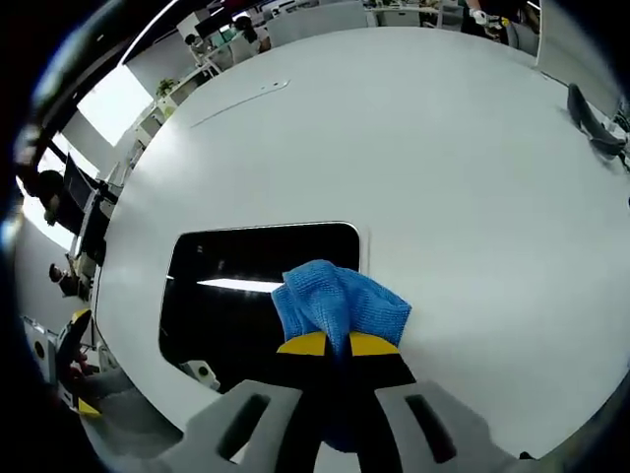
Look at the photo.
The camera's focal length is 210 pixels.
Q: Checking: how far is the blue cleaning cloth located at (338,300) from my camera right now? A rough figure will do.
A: 4 in
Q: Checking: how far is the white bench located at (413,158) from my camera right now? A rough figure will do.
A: 7 in
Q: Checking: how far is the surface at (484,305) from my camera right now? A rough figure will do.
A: 5 in
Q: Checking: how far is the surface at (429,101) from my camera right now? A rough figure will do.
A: 8 in
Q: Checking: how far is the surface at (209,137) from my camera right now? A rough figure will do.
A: 13 in
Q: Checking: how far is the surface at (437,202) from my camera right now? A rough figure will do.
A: 6 in
